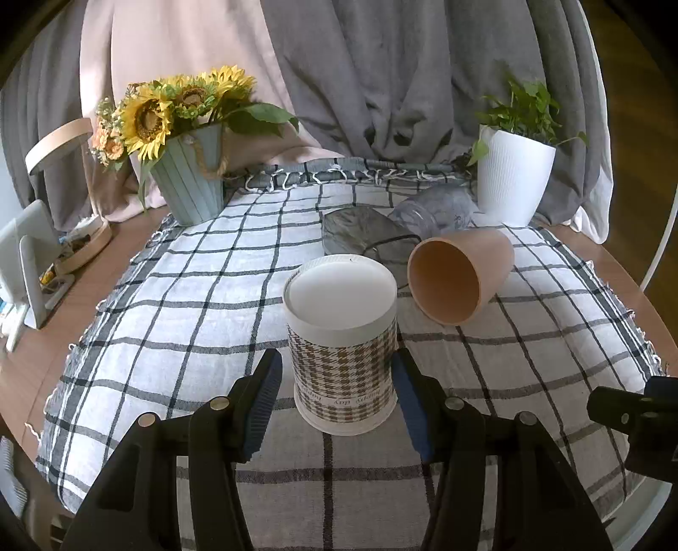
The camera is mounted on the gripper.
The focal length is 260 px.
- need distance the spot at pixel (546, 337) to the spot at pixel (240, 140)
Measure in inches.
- roughly 23 in
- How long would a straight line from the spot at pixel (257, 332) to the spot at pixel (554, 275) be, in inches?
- roughly 14 in
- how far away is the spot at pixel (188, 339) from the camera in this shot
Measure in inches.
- roughly 8 in
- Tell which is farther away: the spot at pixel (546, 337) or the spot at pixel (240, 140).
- the spot at pixel (240, 140)
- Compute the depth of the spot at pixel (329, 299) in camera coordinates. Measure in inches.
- roughly 4 in
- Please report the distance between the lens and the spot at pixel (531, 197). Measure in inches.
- roughly 12 in
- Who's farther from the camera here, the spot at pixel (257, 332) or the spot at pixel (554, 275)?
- the spot at pixel (554, 275)
